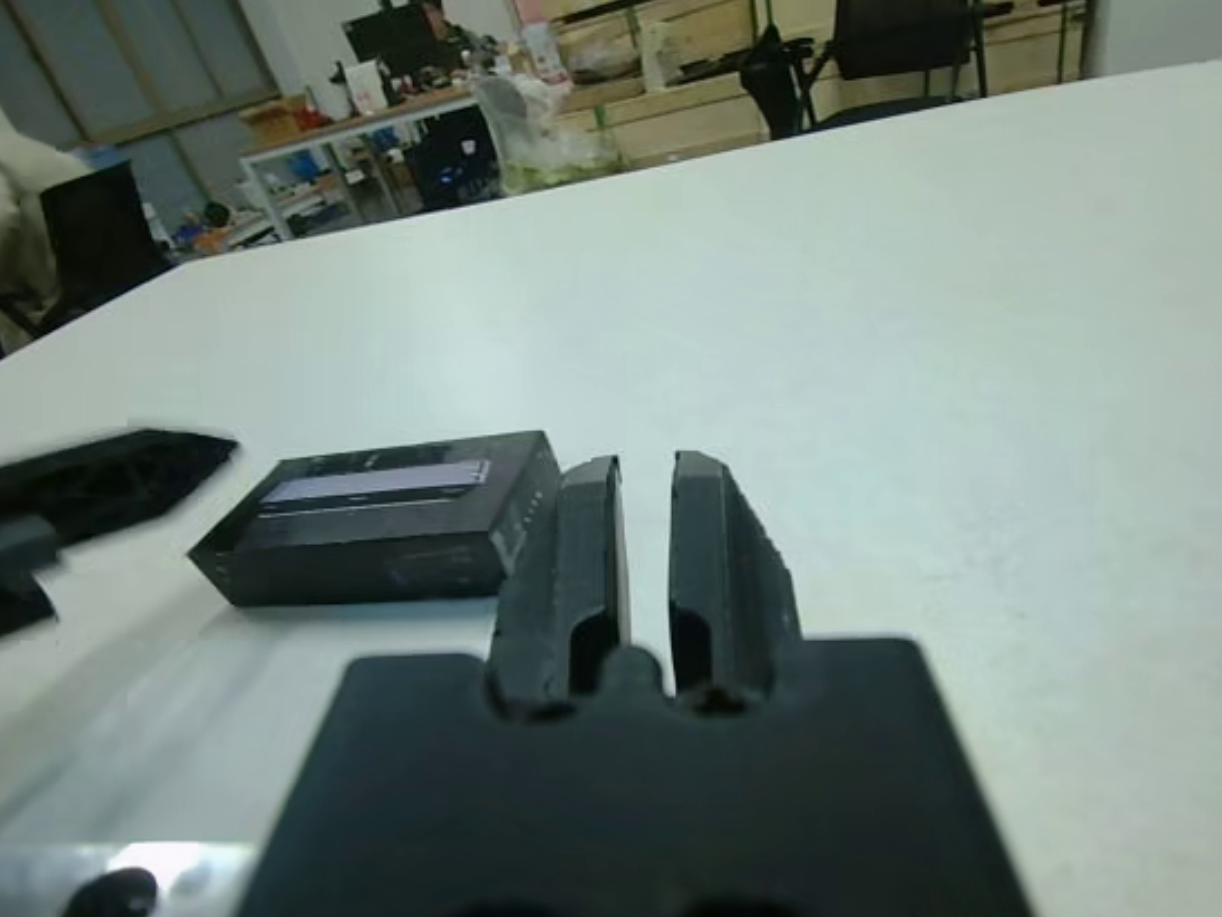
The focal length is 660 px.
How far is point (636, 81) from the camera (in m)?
2.311
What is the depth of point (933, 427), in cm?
21.9
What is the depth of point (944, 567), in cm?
17.1
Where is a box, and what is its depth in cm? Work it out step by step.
Position in the image: (360, 554)
Edge pixels: (192, 549), (531, 511)
Span in pixels = √((531 − 192)² + (549 − 511)²) = 341 px
True span ≈ 11.4 cm
Depth = focal length × true span ÷ span in pixels = 660 × 11.4 ÷ 341 = 22.1 cm
